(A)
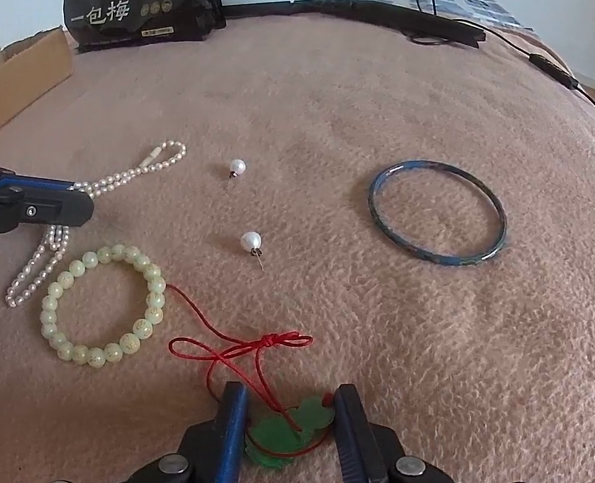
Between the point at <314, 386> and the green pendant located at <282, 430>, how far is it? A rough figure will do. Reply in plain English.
Looks like 2cm.
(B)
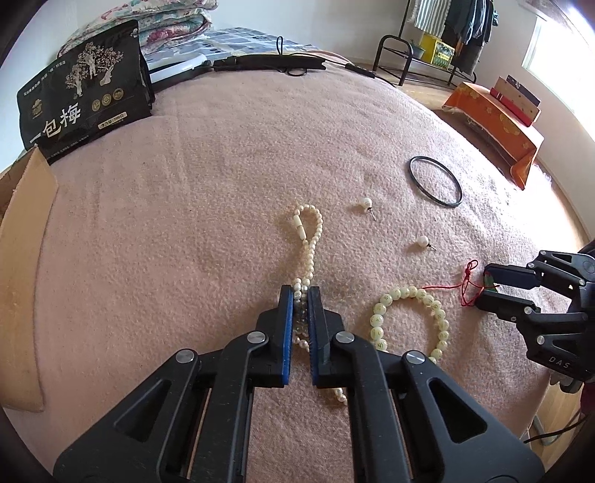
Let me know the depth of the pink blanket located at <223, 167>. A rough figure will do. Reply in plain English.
The depth is 18cm.
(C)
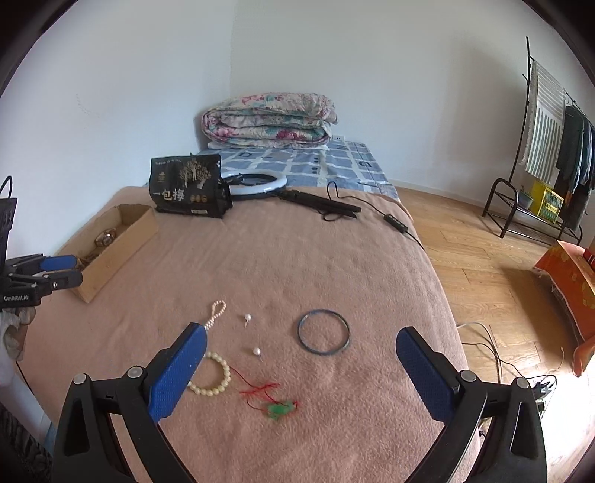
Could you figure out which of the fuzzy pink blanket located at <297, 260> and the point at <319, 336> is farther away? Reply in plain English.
My answer is the fuzzy pink blanket located at <297, 260>.
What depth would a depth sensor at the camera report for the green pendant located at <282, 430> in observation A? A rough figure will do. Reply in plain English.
The depth is 11cm.
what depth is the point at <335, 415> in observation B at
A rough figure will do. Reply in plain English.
Roughly 9cm from the viewpoint.
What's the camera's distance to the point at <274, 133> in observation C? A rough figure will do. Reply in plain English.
It's roughly 111cm from the lens.
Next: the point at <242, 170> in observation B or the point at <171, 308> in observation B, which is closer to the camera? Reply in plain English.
The point at <171, 308> in observation B is nearer.
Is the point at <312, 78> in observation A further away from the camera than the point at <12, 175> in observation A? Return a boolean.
True
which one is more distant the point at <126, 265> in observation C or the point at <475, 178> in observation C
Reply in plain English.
The point at <475, 178> in observation C is further.
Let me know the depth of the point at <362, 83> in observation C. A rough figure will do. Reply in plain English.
Close to 121cm.
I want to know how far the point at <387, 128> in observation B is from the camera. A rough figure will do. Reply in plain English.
It's about 25cm away.
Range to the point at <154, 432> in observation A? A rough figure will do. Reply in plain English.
11cm from the camera.
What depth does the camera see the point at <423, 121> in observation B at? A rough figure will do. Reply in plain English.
Depth: 29cm.
